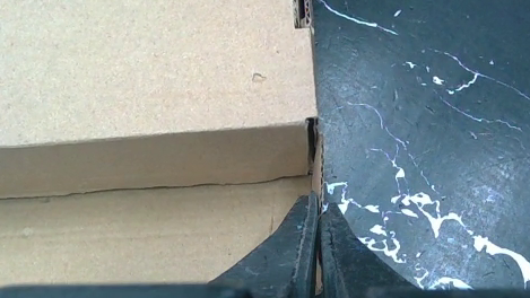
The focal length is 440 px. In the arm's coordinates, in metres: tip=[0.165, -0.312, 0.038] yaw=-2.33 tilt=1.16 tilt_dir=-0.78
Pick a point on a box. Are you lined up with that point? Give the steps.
Box: at (140, 29)
Where the gripper would land if lowered straight down: (317, 222)
Offset right in the image: about -0.055 m
Offset up in the image: about 0.051 m
Image right, in the arm's axes = (cos(yaw), sin(yaw)) = (cos(-2.33), sin(-2.33)) = (-0.688, -0.725)
Image up, in the arm's axes = (-sin(yaw), cos(yaw)) = (0.725, -0.688)
Move = offset right * image right + offset up * image up = -0.055 * (-0.688, -0.725) + 0.051 * (0.725, -0.688) = (0.075, 0.005) m
Target = tip + move = (0.165, -0.312) + (0.075, 0.005) = (0.240, -0.307) m
Distance to move = sqrt(0.075^2 + 0.005^2) = 0.075 m
Lined up (within 0.02 m)? 0.075 >= 0.02, so no
